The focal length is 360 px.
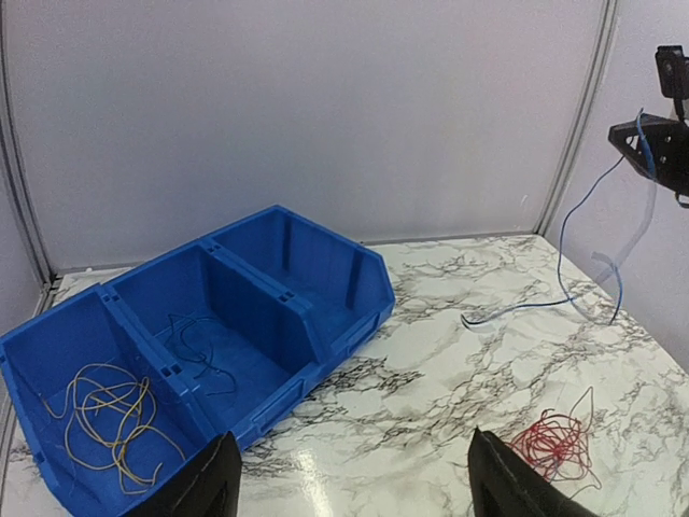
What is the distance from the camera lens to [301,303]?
1.286 feet

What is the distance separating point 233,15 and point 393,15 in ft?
0.851

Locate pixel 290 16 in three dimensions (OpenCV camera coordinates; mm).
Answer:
(-93, -379, 460)

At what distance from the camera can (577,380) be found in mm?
482

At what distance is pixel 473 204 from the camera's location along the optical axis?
0.804 meters

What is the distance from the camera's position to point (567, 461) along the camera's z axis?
363 millimetres

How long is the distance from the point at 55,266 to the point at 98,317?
327 millimetres

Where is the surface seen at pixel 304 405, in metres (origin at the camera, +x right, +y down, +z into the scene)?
(-0.056, 0.166, 0.410)

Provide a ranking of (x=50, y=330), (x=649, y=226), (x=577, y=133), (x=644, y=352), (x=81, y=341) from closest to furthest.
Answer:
1. (x=50, y=330)
2. (x=81, y=341)
3. (x=644, y=352)
4. (x=649, y=226)
5. (x=577, y=133)

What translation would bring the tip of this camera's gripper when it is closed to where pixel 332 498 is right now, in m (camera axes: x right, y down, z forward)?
(-0.021, 0.183, 0.226)

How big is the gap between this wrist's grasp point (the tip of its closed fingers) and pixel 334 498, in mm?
292

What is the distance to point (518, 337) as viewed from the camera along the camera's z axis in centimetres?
55.3

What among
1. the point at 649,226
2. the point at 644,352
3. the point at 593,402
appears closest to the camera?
the point at 593,402

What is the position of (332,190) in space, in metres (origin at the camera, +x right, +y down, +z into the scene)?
(-0.036, -0.141, 0.665)

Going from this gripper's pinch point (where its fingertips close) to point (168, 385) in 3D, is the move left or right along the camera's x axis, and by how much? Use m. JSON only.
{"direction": "left", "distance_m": 0.161}

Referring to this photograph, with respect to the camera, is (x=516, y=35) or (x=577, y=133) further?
(x=577, y=133)

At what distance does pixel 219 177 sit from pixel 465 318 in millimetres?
475

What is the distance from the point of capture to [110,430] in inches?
12.59

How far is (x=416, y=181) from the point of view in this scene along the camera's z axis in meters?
0.715

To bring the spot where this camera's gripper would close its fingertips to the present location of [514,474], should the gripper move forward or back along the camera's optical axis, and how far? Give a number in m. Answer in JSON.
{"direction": "back", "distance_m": 0.027}

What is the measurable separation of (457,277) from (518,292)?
12.9cm

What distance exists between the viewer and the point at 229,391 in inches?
15.96

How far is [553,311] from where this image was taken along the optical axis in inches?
24.49

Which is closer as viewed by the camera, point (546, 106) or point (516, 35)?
point (516, 35)

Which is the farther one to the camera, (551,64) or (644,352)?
(551,64)

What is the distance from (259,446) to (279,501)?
0.068 metres

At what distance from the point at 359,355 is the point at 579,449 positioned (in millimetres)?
338
